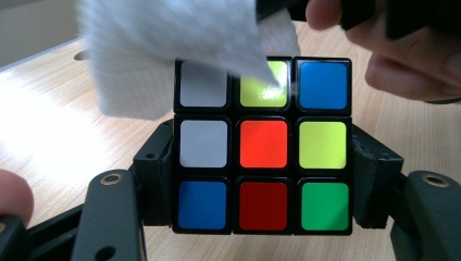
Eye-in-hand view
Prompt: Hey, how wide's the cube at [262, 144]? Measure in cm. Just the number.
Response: 6.2

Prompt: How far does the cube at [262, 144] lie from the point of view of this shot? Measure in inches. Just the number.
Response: 3.2

